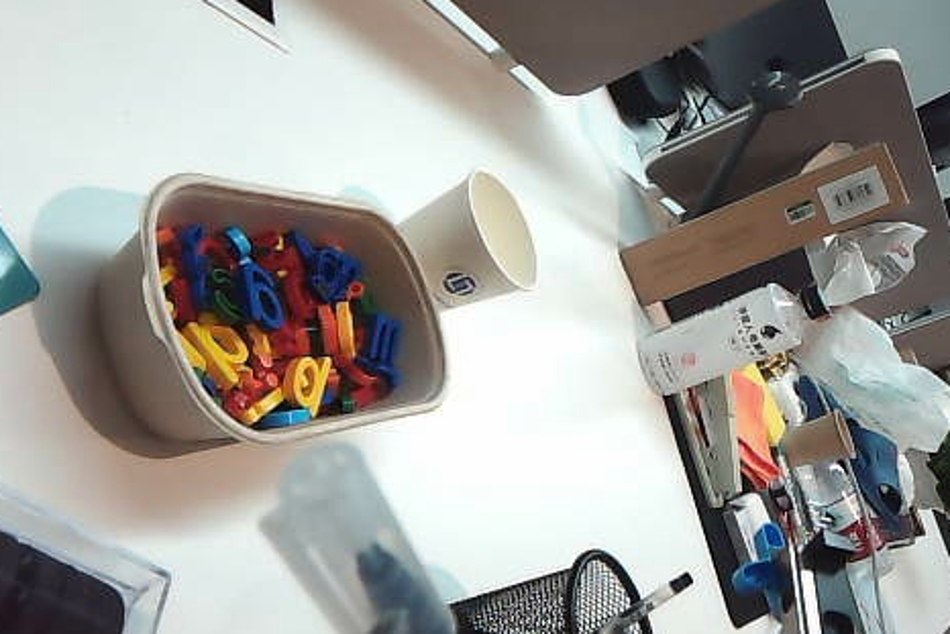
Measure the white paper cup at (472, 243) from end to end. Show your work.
Real size: about 6.4 cm
Edge pixels: (446, 192), (498, 293)
Size in the image = sqrt((498 - 446)^2 + (293 - 192)^2) = 114 px
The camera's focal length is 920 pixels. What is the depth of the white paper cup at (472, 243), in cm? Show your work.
Distance = focal length * real size / size in the image = 920 * 6.4 / 114 = 51.6 cm
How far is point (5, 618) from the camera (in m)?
0.249
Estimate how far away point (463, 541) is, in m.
0.531
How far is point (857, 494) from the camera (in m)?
1.429
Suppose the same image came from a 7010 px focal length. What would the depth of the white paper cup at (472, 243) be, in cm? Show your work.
Distance = focal length * real size / size in the image = 7010 * 6.4 / 114 = 393.5 cm
